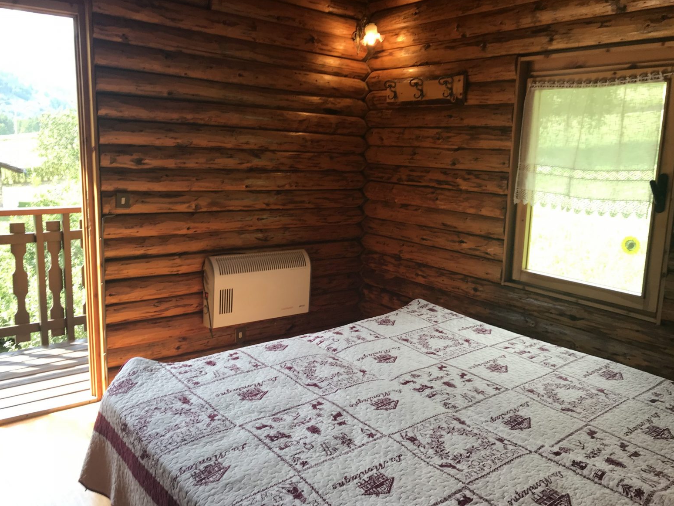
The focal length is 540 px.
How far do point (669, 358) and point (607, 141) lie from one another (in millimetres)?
1108

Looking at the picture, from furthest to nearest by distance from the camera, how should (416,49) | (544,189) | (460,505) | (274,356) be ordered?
(416,49), (544,189), (274,356), (460,505)

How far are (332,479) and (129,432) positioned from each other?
79cm

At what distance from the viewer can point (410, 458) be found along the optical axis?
1.75 meters

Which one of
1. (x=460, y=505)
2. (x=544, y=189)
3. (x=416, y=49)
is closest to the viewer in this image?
(x=460, y=505)

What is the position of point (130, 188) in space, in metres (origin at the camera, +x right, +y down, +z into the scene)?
(-1.22, -0.38, 3.19)

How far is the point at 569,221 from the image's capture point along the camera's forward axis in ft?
9.94

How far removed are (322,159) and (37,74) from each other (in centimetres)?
190

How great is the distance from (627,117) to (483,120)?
2.81 ft

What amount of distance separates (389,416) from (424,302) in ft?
5.17

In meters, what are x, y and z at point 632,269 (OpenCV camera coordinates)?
(1.51, 0.08, 2.76)

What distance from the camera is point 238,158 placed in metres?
3.58

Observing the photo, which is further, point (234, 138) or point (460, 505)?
point (234, 138)

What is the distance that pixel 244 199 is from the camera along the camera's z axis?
12.0 feet

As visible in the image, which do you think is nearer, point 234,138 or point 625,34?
point 625,34

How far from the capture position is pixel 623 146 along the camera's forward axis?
269cm

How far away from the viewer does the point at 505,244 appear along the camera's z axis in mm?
3292

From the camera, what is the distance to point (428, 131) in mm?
3705

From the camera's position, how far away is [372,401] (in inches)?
83.8

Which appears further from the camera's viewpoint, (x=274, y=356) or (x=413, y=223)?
(x=413, y=223)

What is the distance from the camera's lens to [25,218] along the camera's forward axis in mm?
3907

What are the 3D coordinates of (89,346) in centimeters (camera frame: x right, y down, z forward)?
(-150, 57, 327)

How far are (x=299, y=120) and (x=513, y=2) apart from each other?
1548 mm
